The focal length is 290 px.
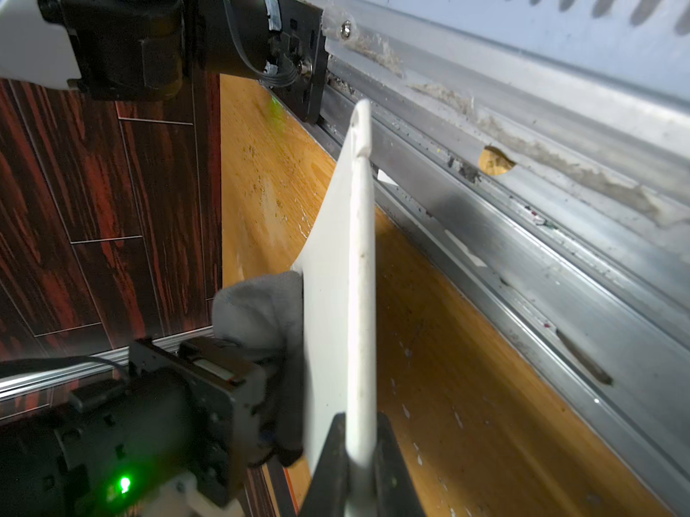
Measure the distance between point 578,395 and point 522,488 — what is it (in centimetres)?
5.7

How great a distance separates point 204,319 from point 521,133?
937 millimetres

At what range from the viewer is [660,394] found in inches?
3.38

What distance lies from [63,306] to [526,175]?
0.888 m

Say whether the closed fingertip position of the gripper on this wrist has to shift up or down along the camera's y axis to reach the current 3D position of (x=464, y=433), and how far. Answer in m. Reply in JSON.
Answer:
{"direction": "down", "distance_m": 0.037}

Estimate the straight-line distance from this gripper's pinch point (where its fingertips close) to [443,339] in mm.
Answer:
81

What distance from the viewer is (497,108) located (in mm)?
116

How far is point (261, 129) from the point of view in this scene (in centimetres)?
33.6

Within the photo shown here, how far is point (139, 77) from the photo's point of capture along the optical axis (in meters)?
0.216

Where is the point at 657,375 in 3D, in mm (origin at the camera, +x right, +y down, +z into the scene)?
(97, 34, 86)

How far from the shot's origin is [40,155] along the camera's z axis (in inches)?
19.20

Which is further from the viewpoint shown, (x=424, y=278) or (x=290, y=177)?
(x=290, y=177)

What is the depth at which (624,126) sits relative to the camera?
8.4 centimetres

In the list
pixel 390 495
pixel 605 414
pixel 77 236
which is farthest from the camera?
pixel 77 236

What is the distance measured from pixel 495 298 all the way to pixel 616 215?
0.172 ft

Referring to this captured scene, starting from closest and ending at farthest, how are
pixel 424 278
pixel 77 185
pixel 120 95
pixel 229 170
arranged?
pixel 424 278 < pixel 120 95 < pixel 229 170 < pixel 77 185

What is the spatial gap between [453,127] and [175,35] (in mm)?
210

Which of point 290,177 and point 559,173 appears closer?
point 559,173

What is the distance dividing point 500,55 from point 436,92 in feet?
0.104

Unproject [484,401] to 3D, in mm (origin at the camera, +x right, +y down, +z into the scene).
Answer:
(69, 66, 140)

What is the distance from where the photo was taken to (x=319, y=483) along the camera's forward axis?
0.202ft

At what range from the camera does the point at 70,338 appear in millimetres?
710

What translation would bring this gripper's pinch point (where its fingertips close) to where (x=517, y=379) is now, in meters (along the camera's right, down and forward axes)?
(0.073, -0.001, 0.031)

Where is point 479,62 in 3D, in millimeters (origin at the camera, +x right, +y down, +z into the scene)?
(56, -76, 119)

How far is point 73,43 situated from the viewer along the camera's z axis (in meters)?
0.191

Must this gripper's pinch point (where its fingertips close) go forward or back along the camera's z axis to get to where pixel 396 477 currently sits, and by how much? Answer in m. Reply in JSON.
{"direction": "back", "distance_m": 0.027}
